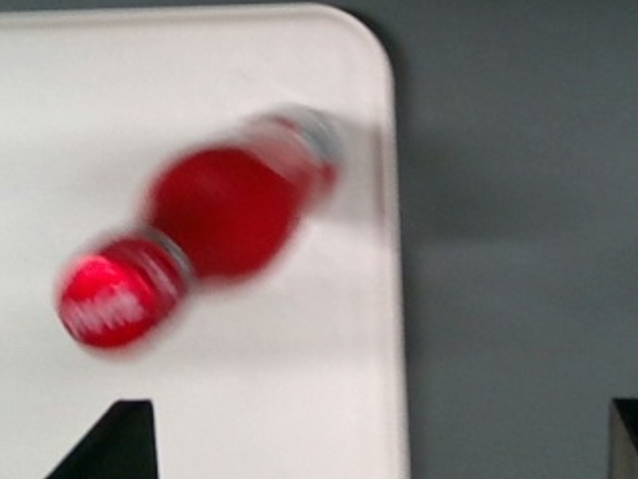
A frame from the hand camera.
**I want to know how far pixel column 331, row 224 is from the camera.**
37.3 centimetres

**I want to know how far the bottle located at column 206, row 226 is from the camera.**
24.2 centimetres

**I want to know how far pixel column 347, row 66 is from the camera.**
35.0 centimetres

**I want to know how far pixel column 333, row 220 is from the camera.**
37.2 centimetres

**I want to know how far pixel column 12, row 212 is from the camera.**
39.9 centimetres

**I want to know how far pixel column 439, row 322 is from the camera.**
38.1 centimetres

